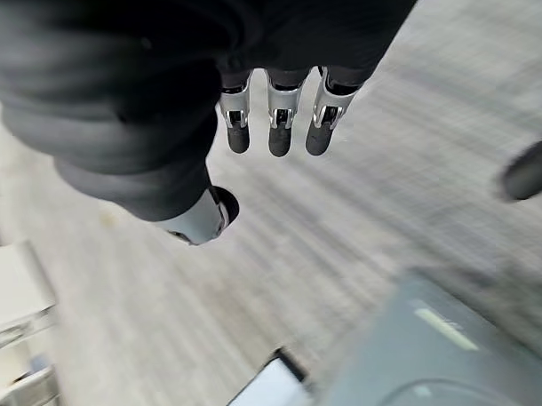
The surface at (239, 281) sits 97.2 centimeters from the camera.
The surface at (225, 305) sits 104.5 centimeters from the camera.
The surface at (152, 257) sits 129.1 centimeters from the camera.
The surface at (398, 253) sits 65.6 centimeters from the camera.
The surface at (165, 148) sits 6.0 centimeters from the camera.
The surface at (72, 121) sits 5.0 centimeters from the camera.
